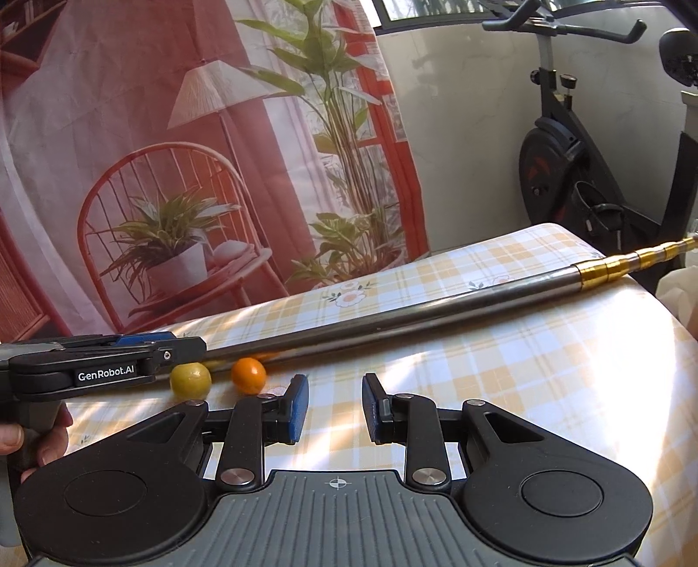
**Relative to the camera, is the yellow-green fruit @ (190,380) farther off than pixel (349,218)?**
No

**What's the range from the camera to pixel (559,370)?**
Around 219 millimeters

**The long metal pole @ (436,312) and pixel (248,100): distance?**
Around 636 millimeters

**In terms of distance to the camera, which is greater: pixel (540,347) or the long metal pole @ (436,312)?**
The long metal pole @ (436,312)

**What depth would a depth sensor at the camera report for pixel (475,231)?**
Around 1319 millimeters

